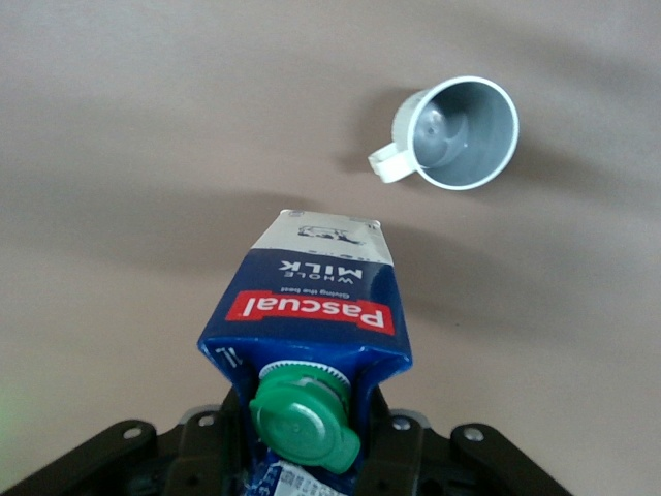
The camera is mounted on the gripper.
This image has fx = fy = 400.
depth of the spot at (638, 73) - 37 cm
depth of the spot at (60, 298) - 44 cm
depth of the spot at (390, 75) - 37 cm
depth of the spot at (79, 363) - 46 cm
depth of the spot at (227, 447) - 11 cm
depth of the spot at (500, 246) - 43 cm
